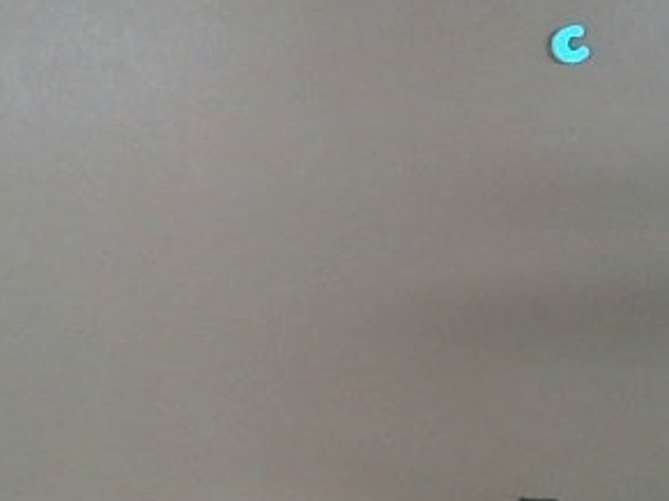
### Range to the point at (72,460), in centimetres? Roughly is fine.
About 66 cm.

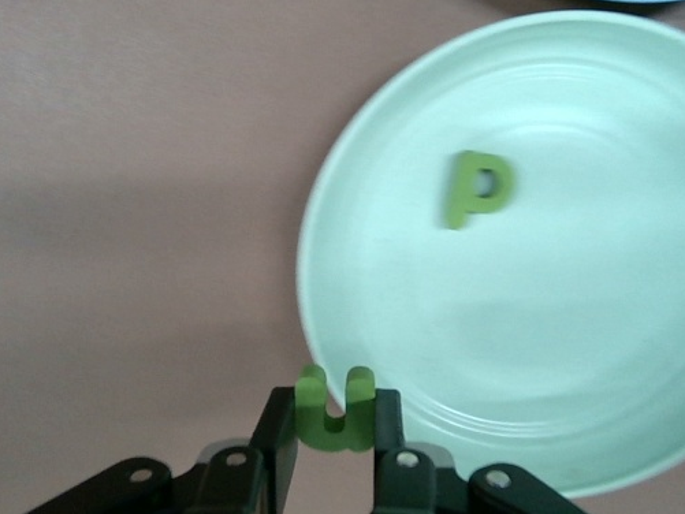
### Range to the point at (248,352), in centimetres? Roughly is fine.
About 25 cm.

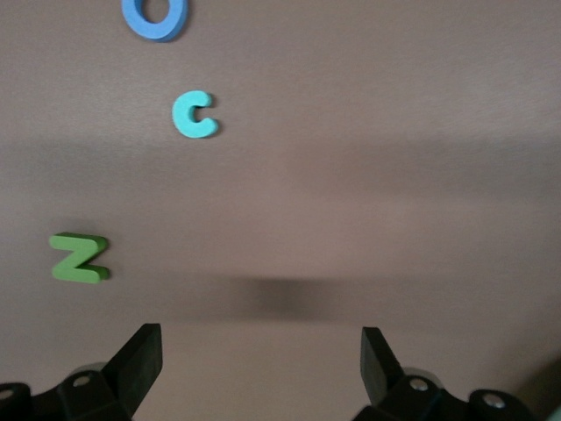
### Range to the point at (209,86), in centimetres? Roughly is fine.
About 19 cm.

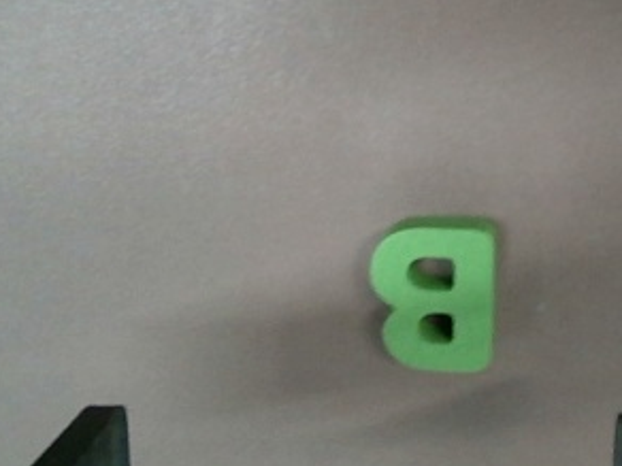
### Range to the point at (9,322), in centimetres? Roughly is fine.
About 20 cm.

